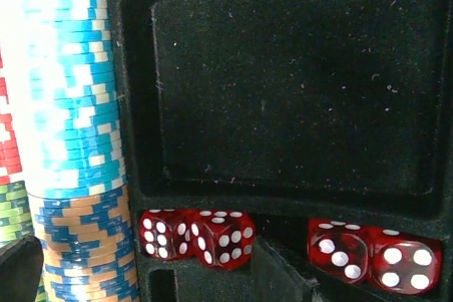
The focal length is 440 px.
- Distance the end effector must still advance to draw even with the red translucent die at (163, 224)?
- 0.9cm.
